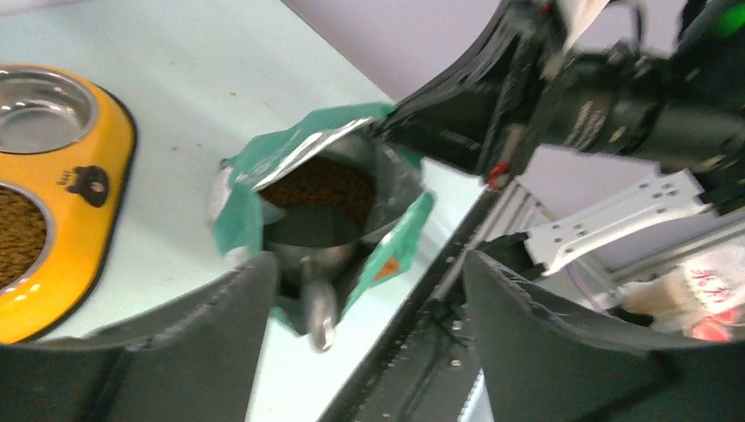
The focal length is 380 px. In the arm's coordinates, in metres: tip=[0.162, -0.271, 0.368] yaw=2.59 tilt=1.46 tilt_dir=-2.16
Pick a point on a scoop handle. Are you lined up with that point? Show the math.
Scoop handle: at (316, 289)
Going straight down, the gripper lands at: (325, 309)
Error right in the image ≈ -0.004 m
Error up in the image ≈ 0.012 m
Image right, in the arm's axes = (cos(yaw), sin(yaw)) = (cos(2.59), sin(2.59)) = (-0.852, 0.524)
Image up, in the arm's axes = (-sin(yaw), cos(yaw)) = (-0.524, -0.852)
Move = error right × image right + error up × image up = -0.004 × (-0.852, 0.524) + 0.012 × (-0.524, -0.852) = (-0.003, -0.012) m
New position = tip + move = (0.162, -0.271) + (-0.003, -0.012) = (0.159, -0.283) m
Length of the move = √((-0.003)² + (-0.012)²) = 0.012 m
Lined up (within 0.02 m)? 0.012 < 0.02, so yes
